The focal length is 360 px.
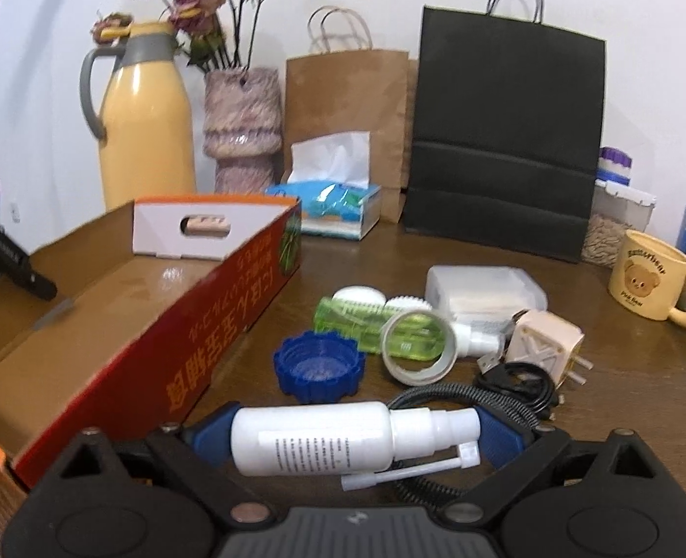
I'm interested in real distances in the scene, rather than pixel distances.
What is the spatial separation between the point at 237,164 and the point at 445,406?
495 millimetres

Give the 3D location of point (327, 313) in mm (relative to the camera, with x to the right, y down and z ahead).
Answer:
(-11, 23, 244)

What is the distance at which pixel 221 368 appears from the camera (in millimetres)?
219

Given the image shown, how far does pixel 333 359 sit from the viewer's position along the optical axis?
0.723ft

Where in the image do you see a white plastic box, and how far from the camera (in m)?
(484,288), 0.257 m

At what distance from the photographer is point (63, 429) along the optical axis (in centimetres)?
9.2

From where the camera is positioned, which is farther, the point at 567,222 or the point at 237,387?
the point at 567,222

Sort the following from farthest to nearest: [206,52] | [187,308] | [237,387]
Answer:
[206,52] → [237,387] → [187,308]

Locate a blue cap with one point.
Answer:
[320,367]

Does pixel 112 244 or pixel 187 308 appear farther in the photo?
pixel 112 244

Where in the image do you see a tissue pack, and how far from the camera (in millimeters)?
(330, 206), 445 millimeters

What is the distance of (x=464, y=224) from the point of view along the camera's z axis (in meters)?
0.47

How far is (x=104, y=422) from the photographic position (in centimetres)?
11.6

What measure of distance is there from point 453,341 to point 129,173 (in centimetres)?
42.1

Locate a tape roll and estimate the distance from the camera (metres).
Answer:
(419, 346), 0.230 metres

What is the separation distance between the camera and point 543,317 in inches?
8.57

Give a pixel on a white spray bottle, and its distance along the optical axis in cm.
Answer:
(318, 439), 10.5 cm

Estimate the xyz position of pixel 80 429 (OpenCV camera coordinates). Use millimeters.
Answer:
(-99, 52, 101)

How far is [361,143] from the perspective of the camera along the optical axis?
45.9 centimetres

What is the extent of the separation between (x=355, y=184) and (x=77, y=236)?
1.137ft

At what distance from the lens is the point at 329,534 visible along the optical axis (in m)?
0.05

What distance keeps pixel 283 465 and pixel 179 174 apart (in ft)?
1.44

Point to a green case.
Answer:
(353,321)
